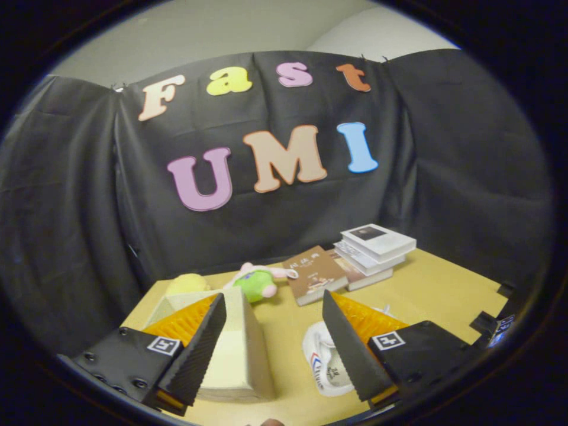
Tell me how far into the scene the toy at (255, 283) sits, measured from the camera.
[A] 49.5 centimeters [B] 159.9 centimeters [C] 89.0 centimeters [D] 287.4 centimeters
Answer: A
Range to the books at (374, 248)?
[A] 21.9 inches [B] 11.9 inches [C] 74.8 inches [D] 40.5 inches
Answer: A
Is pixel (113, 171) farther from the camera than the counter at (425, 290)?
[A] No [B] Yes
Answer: B
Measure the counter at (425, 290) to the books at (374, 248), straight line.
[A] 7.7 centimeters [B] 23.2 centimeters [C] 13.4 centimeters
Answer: B
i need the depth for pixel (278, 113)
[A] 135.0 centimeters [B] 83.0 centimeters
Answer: B
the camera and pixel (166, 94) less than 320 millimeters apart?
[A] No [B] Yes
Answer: A
